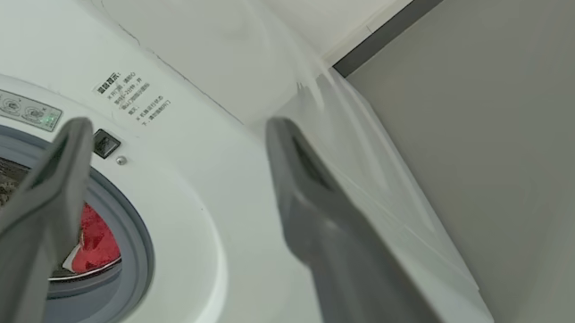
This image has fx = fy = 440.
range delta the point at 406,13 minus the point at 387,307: 34.8 inches.
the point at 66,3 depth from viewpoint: 9.7 inches.
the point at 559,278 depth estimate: 22.4 inches.
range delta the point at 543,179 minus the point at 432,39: -10.9 inches.
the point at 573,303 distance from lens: 21.6 inches.
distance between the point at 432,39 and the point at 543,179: 14.9 inches.
